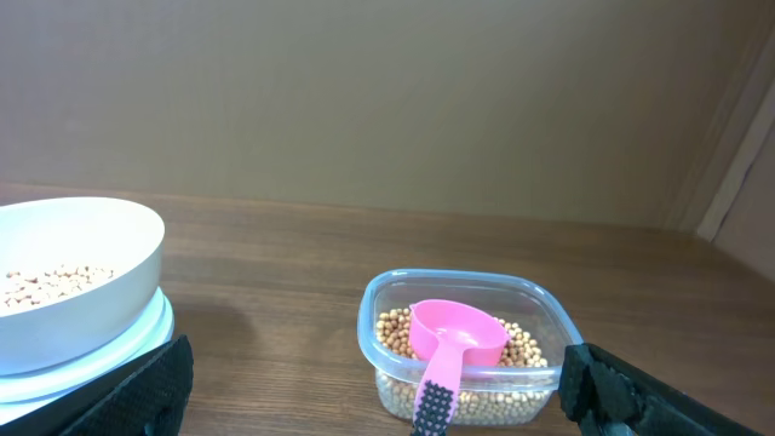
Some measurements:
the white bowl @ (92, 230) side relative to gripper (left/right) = Left
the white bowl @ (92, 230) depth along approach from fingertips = 0.241 metres
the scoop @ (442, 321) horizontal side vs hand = Right
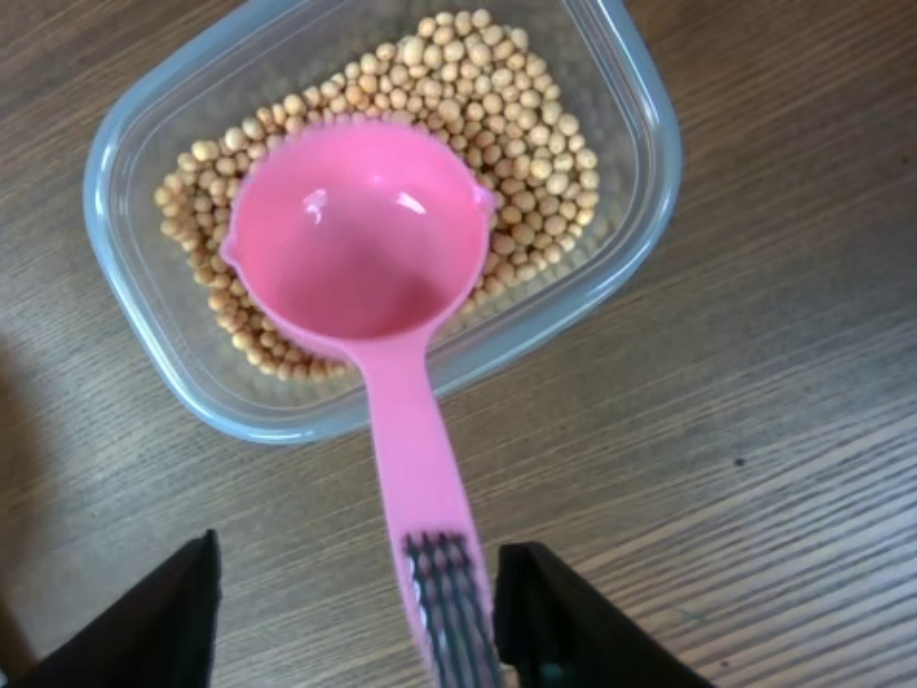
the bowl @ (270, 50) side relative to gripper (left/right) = Left
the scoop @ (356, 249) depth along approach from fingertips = 0.110 metres
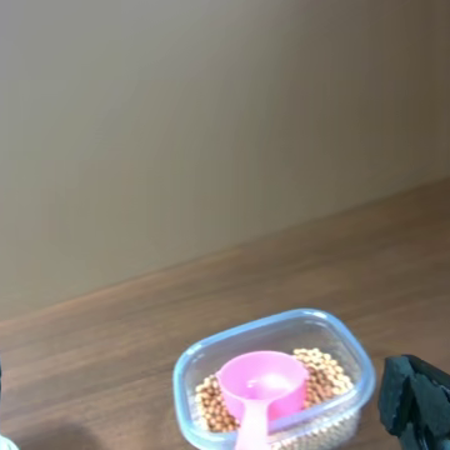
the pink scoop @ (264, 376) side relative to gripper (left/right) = Right
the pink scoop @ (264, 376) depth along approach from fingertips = 0.209 metres
